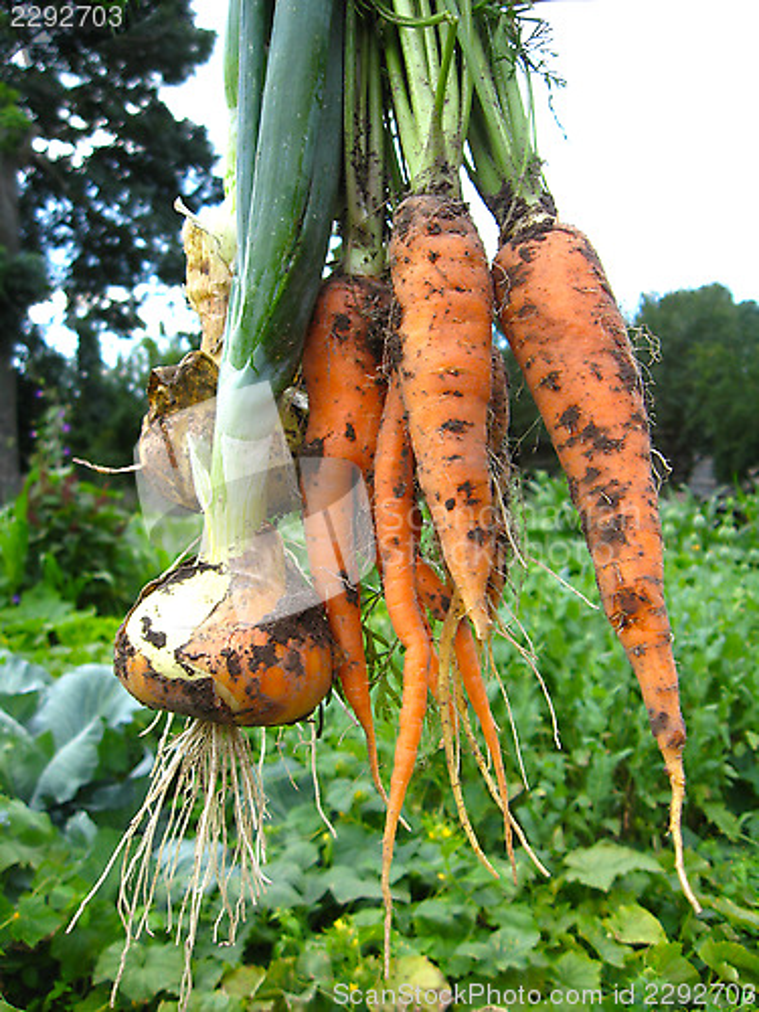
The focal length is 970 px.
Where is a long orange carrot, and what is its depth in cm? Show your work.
Position in the image: (598, 450)
Edges: (543, 231), (689, 893)
Apparent size = √((689 - 543)² + (893 - 231)²) = 678 px
Actual size ≈ 22.0 cm
Distance from the camera = focal length · actual size / apparent size = 970 · 22.0 / 678 = 31.5 cm
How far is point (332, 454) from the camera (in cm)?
32.8
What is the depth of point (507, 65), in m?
0.325
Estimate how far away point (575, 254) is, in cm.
31.6
